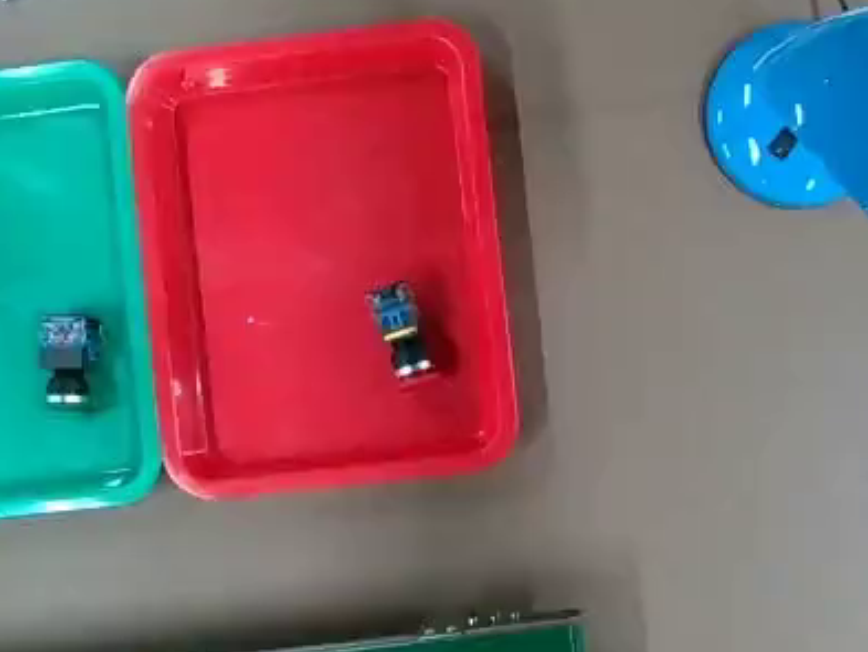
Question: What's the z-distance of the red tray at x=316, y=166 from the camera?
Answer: 65.2 cm

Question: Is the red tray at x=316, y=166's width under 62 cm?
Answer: yes

